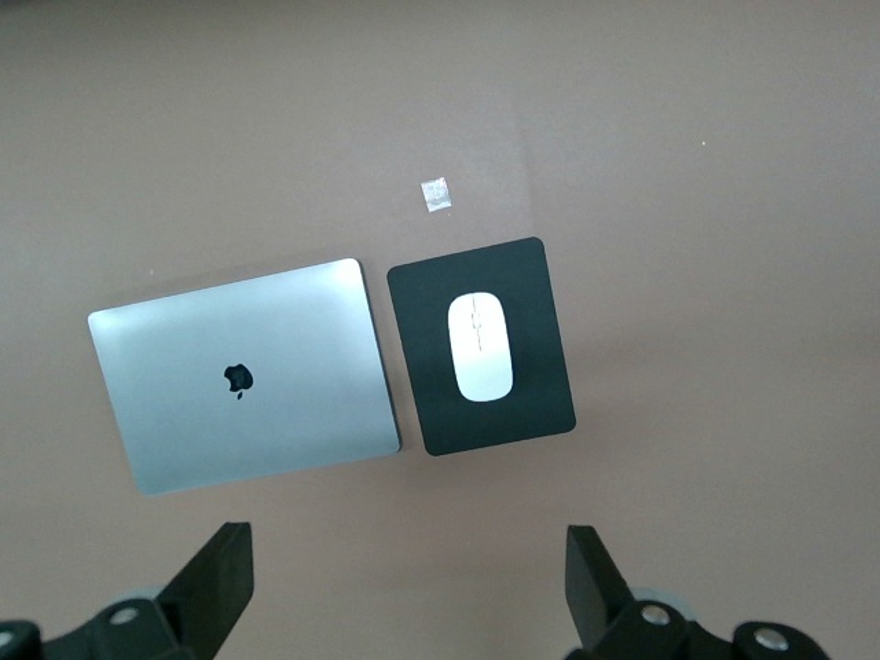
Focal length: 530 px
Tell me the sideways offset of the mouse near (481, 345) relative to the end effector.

right by 4.8 cm

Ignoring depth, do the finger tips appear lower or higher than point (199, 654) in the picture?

higher

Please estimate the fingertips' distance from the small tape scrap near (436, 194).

42.8 cm

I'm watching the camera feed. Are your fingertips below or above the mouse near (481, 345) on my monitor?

below

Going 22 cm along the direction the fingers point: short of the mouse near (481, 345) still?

yes

